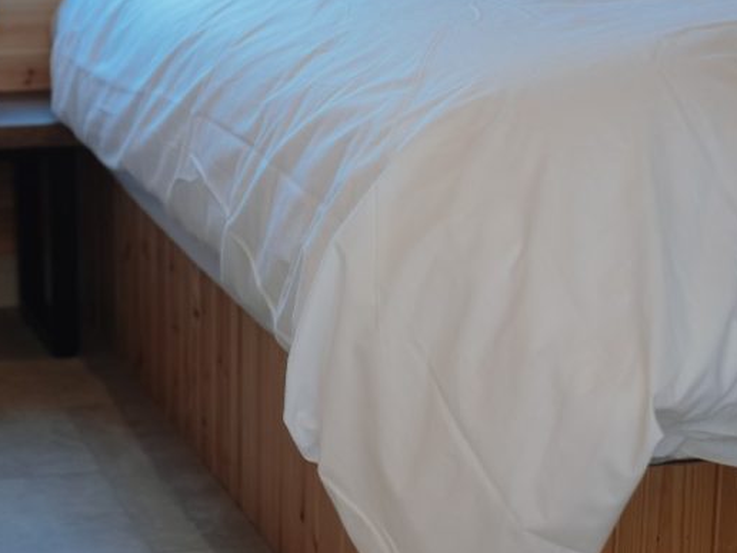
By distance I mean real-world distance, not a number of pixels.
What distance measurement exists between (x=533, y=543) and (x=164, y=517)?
110 centimetres

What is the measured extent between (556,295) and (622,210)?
3.6 inches

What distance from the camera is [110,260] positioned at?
3382mm

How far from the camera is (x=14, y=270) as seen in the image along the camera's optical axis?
12.0ft

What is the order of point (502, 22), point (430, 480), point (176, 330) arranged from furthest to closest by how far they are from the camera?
1. point (176, 330)
2. point (502, 22)
3. point (430, 480)

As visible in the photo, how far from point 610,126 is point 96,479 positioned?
1294mm

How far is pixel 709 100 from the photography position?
64.8 inches

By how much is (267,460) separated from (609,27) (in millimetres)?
808

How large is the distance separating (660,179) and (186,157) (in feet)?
2.91

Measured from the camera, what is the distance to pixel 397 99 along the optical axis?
1.78 meters

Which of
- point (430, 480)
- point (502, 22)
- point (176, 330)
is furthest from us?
point (176, 330)

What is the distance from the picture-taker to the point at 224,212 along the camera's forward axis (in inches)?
83.6

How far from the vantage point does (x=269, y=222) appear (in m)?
1.96

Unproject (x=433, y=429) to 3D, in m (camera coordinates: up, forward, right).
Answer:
(-0.12, 1.57, 0.05)

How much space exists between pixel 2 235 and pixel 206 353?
1.08 metres

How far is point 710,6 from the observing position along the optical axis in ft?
6.44

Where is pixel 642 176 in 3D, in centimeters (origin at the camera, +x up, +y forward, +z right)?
(8, 158, 22)

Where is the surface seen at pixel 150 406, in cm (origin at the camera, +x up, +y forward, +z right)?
(-21, 304, -35)

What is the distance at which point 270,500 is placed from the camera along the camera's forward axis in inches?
95.0

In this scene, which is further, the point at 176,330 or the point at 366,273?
the point at 176,330

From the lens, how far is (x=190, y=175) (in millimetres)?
2299

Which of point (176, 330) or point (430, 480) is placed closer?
point (430, 480)
